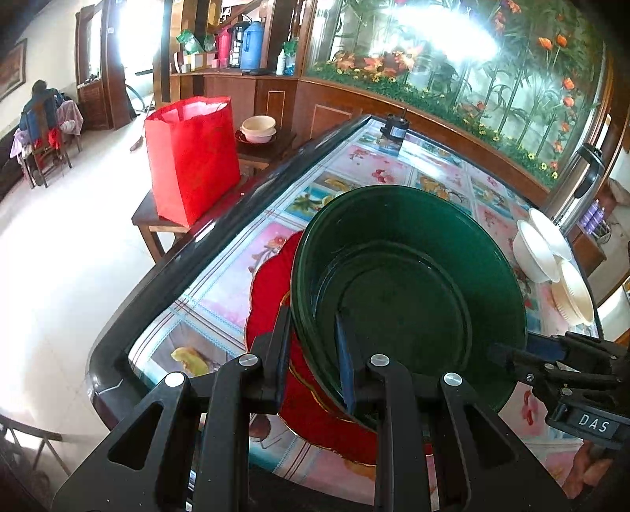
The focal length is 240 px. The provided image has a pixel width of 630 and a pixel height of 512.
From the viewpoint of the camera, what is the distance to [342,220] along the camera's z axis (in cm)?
15.8

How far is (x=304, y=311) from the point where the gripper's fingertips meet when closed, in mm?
24

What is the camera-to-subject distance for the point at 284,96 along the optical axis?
3.954ft

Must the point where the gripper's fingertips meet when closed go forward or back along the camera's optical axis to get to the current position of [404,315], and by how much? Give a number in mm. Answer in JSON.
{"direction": "forward", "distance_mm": 42}

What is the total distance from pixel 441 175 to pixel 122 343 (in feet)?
1.95

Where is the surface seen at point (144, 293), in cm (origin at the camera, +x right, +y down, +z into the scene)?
(-15.2, 3.2, 18.2)

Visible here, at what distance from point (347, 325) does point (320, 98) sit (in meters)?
1.44

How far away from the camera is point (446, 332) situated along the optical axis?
6.57 inches

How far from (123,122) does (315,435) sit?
381.7cm

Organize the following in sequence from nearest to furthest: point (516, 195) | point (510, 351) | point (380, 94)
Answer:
point (510, 351) → point (516, 195) → point (380, 94)

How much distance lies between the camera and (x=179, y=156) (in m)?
0.45

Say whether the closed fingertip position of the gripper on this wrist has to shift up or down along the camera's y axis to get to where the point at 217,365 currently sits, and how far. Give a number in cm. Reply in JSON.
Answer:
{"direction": "down", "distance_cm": 4.5}

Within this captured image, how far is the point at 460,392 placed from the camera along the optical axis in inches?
2.26

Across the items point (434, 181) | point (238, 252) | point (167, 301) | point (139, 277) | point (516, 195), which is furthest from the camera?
point (139, 277)

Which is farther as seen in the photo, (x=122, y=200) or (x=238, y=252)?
(x=122, y=200)

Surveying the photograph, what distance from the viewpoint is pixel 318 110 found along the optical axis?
1244 millimetres

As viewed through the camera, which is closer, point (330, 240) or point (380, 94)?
point (330, 240)

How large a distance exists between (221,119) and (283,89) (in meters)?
0.96

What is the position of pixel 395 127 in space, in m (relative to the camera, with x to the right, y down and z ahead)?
(0.202, -0.318, 0.507)

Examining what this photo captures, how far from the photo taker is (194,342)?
0.17m

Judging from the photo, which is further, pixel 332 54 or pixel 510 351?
pixel 332 54

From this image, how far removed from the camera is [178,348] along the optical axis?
15.7 centimetres

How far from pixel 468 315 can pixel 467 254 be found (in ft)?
0.17

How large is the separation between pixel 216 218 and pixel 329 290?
16.1 cm

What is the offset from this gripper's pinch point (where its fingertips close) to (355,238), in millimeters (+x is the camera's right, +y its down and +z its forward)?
(32, -49, 47)

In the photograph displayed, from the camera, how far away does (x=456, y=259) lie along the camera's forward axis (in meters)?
0.18

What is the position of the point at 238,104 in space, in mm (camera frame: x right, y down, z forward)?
(-452, -932, 1225)
